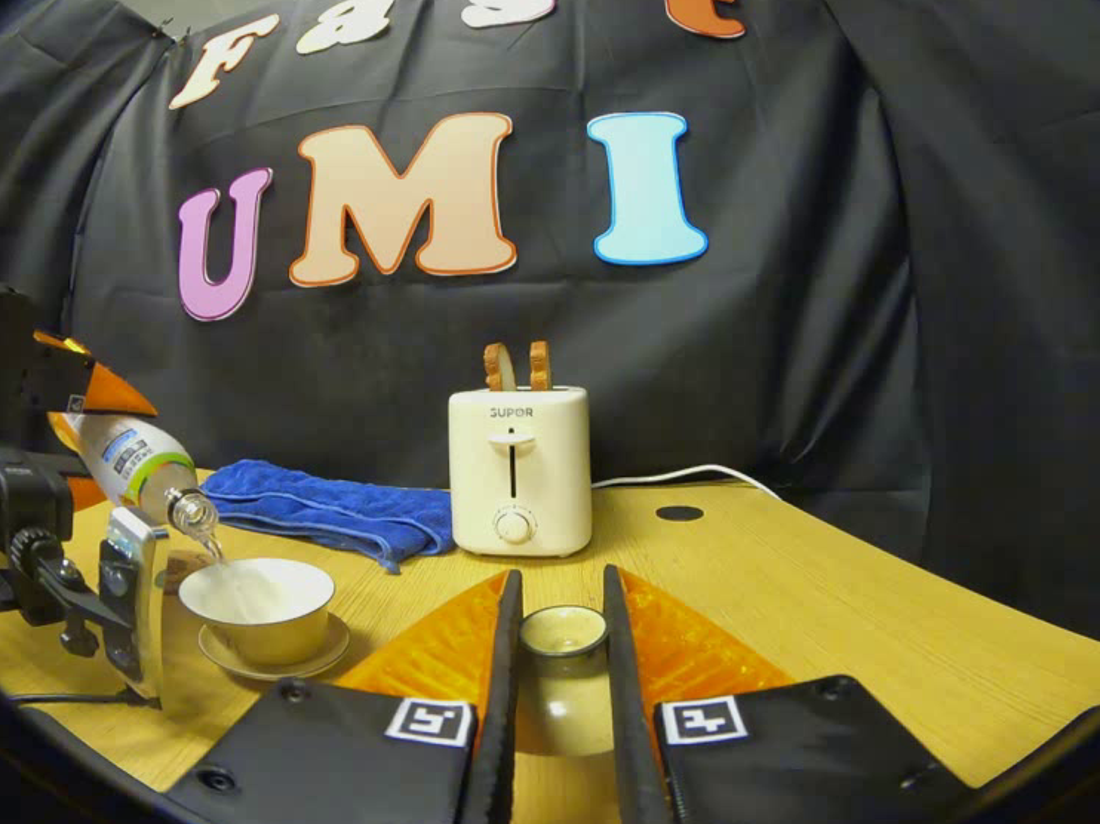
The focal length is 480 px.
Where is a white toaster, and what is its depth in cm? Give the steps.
Position in the image: (516, 429)
Edges: (449, 473), (588, 470)
Size in pixels = √((588 − 449)² + (473 − 470)²) = 139 px
True size ≈ 13.2 cm
Depth = focal length × true size ÷ size in pixels = 480 × 13.2 ÷ 139 = 45.6 cm
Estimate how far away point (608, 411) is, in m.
0.763
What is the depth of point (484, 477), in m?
0.425
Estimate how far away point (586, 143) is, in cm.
79.7
